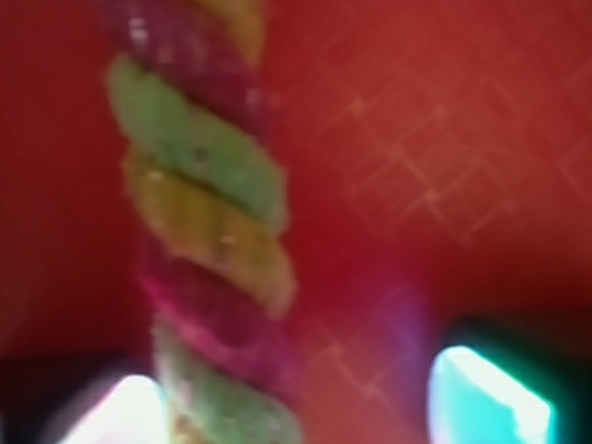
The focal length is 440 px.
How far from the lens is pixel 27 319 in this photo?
66mm

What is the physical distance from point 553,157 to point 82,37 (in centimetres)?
7.4

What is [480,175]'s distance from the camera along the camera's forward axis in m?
0.067

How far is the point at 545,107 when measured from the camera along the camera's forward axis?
6.6 centimetres

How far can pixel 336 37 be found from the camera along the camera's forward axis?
0.214ft

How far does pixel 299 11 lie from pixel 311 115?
0.016 meters

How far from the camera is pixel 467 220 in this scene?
67mm

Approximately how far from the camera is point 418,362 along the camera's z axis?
0.227ft

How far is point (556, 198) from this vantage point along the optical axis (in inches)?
2.64

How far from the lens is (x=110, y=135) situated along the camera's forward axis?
63 millimetres

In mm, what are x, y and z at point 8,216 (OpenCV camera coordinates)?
(-44, -1, 65)

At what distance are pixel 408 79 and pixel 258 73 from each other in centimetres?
2.3

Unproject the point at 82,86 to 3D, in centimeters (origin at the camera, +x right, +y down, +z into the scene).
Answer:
(-3.1, -2.0, 6.3)

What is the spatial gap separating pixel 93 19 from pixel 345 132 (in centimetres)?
4.1

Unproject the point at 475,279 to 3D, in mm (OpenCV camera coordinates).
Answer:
(28, 9, 68)

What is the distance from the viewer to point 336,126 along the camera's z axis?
0.218ft

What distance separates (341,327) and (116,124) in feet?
0.149
